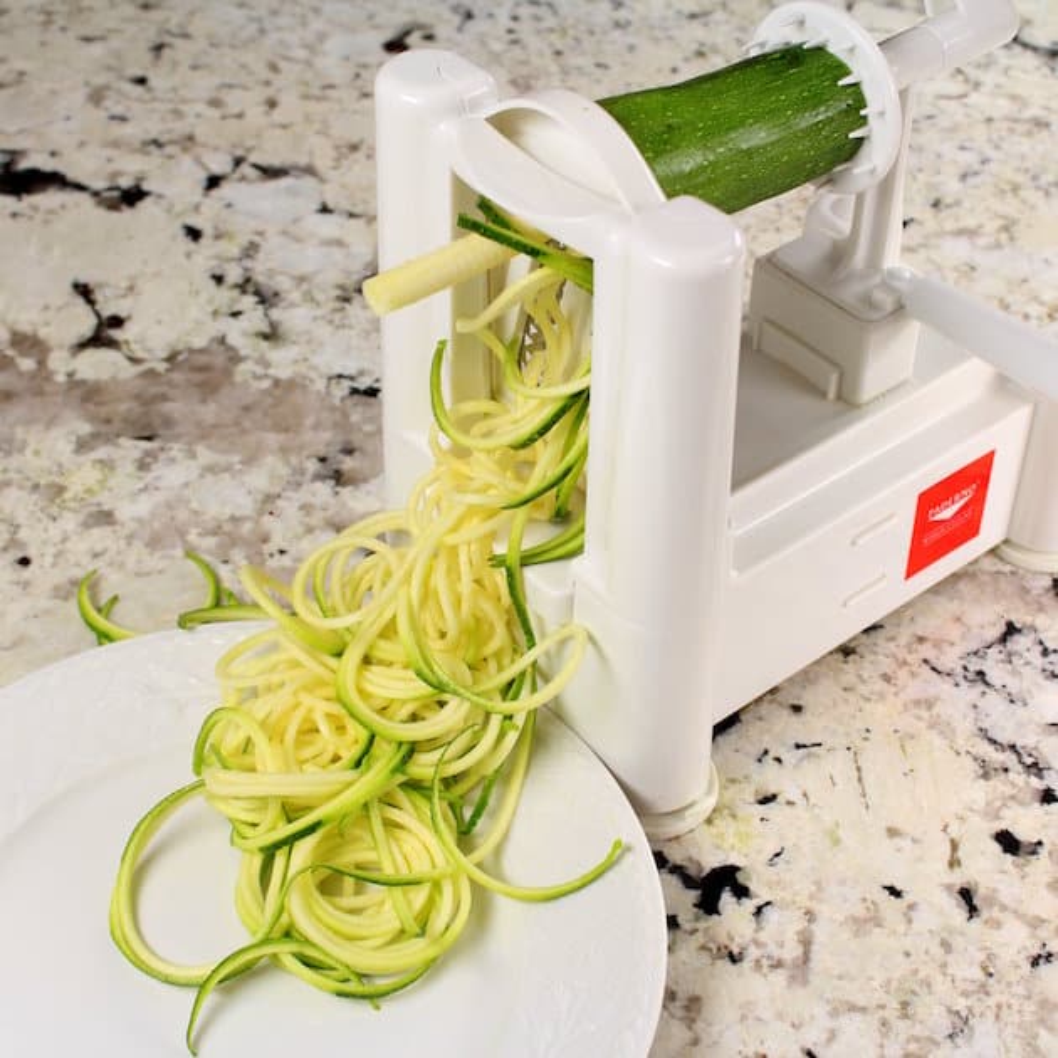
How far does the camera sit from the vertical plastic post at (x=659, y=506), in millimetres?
Depth: 832 millimetres.
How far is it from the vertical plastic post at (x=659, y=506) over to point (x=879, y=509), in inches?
Looks like 5.3 inches.
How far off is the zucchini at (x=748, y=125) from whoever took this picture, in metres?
About 0.860 metres.
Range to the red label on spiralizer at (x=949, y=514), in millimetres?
980 millimetres or so.
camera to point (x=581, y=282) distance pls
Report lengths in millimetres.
848 millimetres, roughly.
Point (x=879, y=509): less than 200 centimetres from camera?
yes
